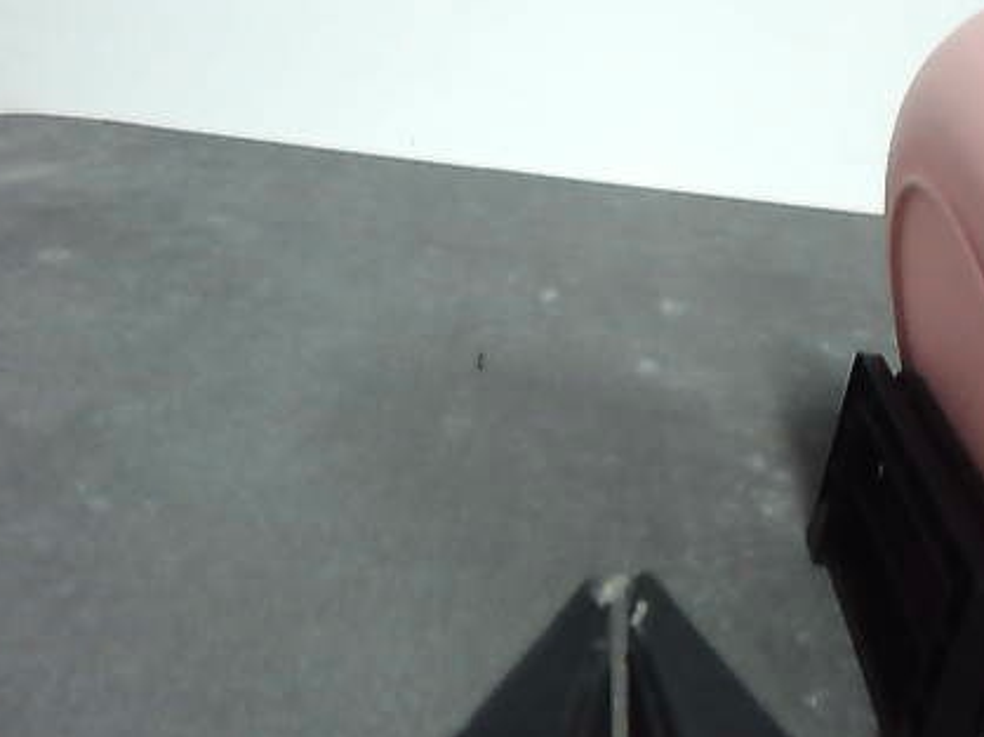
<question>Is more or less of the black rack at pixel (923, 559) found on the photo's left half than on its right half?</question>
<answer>less</answer>
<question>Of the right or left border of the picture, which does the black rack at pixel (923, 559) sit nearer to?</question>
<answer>right</answer>
